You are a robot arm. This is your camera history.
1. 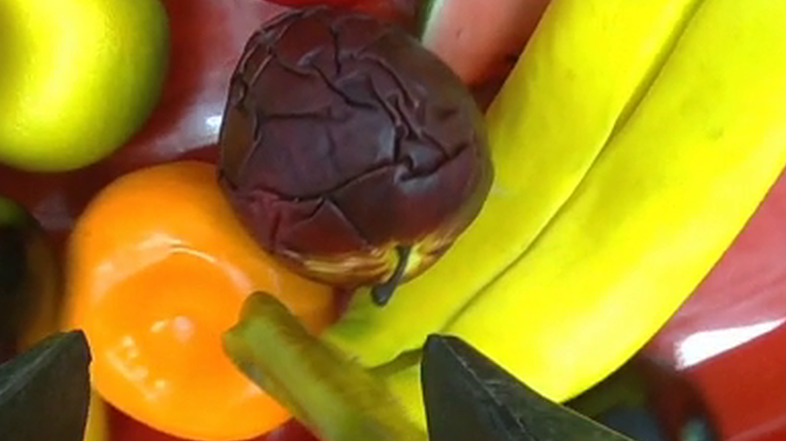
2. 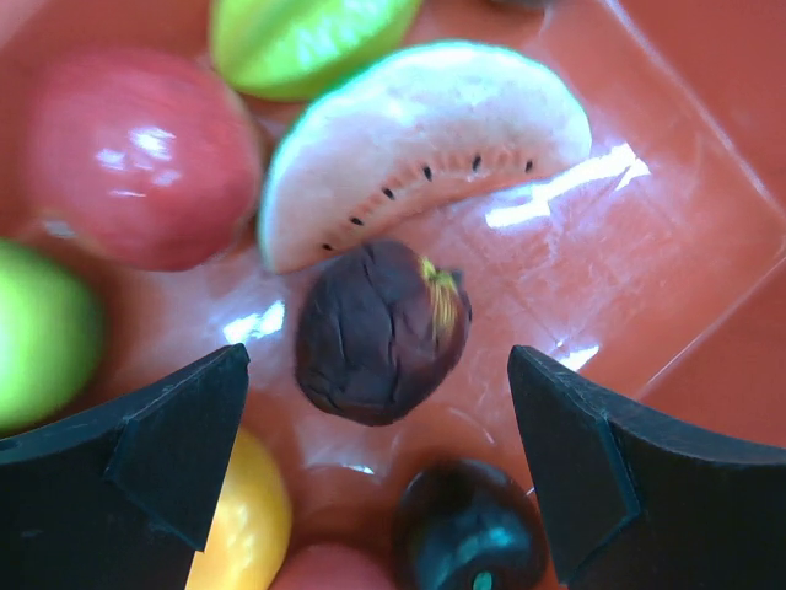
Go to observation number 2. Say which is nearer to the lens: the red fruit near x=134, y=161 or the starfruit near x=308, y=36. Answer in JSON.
{"answer": "red fruit"}
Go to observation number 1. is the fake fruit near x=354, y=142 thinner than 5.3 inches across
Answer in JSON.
{"answer": true}
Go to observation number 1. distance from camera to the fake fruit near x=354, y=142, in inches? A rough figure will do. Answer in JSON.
{"answer_in": 7}
